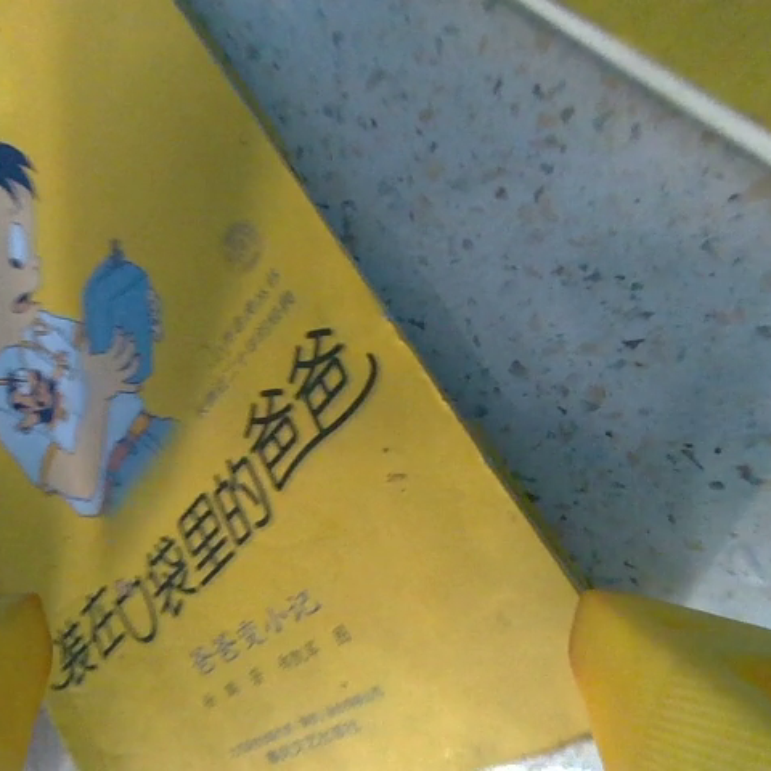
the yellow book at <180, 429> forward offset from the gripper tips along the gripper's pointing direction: 5.2 cm.
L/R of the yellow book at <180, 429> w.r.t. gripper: Left.
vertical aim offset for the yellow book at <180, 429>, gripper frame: Up by 0.4 cm.
